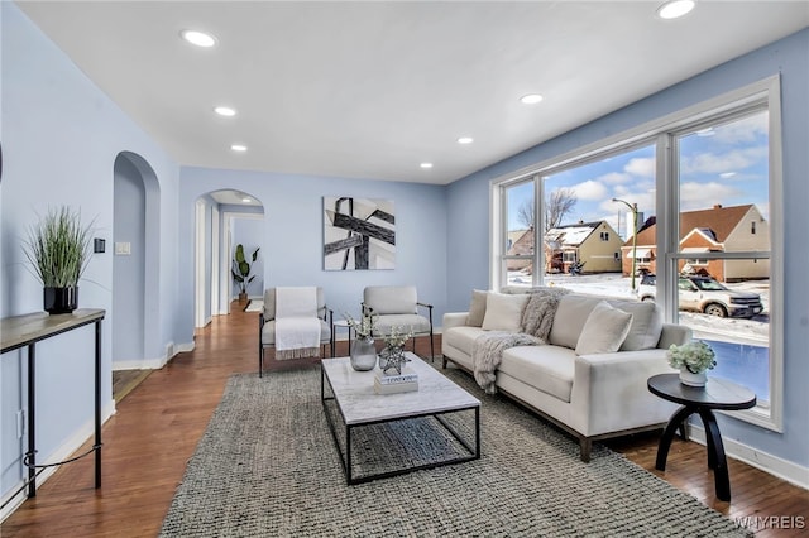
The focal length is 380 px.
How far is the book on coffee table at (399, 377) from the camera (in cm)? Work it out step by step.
Edge pixels: (374, 378), (418, 378)
Real size ≈ 27.2 cm
Apparent size = 418 − 374 = 44 px
Depth = focal length × real size ÷ apparent size = 380 × 27.2 ÷ 44 = 234.9 cm
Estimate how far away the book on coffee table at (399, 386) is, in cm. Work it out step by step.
Edge pixels: (374, 386), (418, 385)
Real size ≈ 27.5 cm
Apparent size = √((418 − 374)² + (386 − 385)²) = 44 px
Depth = focal length × real size ÷ apparent size = 380 × 27.5 ÷ 44 = 237.5 cm
